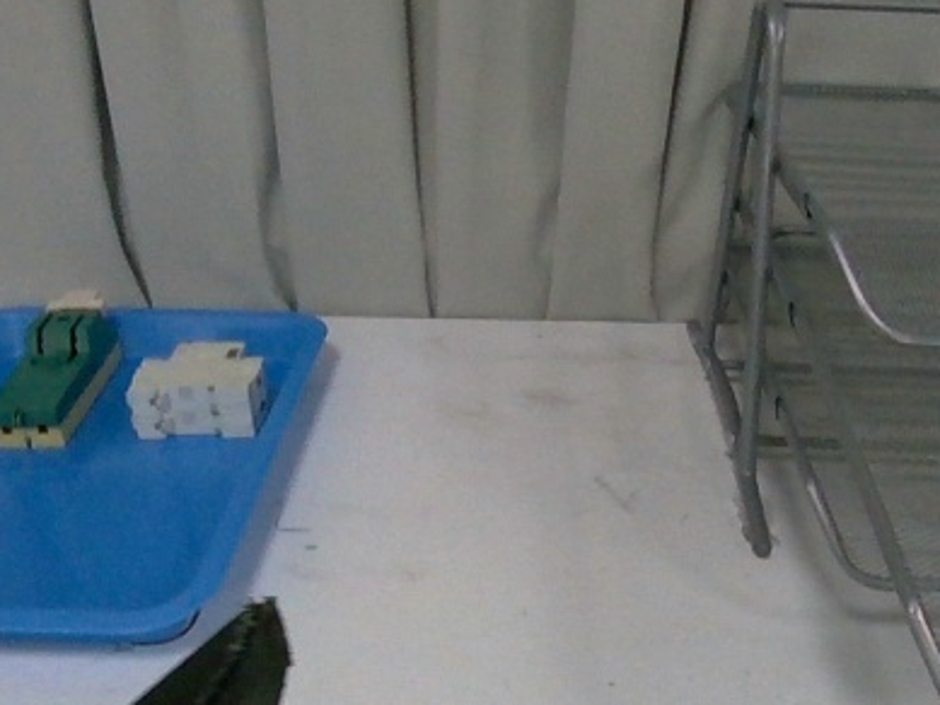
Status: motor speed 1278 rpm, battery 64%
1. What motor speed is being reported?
1278 rpm
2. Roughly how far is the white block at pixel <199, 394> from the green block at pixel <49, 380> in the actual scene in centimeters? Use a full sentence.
As the crow flies, the white block at pixel <199, 394> to the green block at pixel <49, 380> is 10.2cm.
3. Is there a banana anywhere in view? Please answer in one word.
No
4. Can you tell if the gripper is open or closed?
No, only one dark tip shows at the bottom edge, so I can't tell whether it's open or closed.
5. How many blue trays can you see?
Just one
